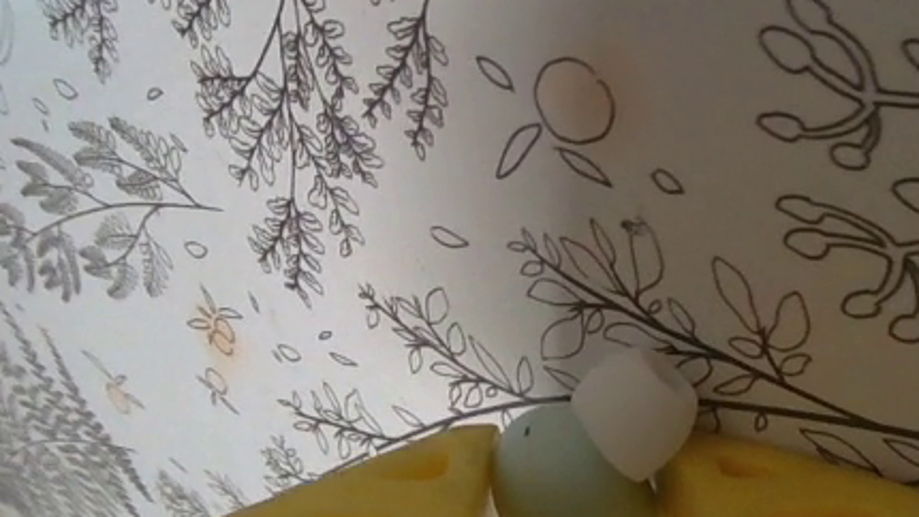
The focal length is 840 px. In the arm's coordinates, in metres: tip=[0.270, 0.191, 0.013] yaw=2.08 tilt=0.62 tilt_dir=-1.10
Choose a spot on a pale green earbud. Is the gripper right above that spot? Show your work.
Pale green earbud: at (571, 507)
Where the gripper would land: (587, 460)
Error right in the image ≈ 0.004 m
Error up in the image ≈ 0.003 m
Image right, in the arm's axes = (cos(yaw), sin(yaw)) = (cos(2.08), sin(2.08)) = (-0.487, 0.873)
Image up, in the arm's axes = (-sin(yaw), cos(yaw)) = (-0.873, -0.487)
Move = error right · image right + error up · image up = 0.004 · (-0.487, 0.873) + 0.003 · (-0.873, -0.487) = (-0.005, 0.002) m
Goal = tip + move = (0.270, 0.191) + (-0.005, 0.002) = (0.265, 0.193) m
Distance to move = √((-0.005)² + 0.002²) = 0.005 m
Lined up (within 0.02 m)? 0.005 < 0.02, so yes
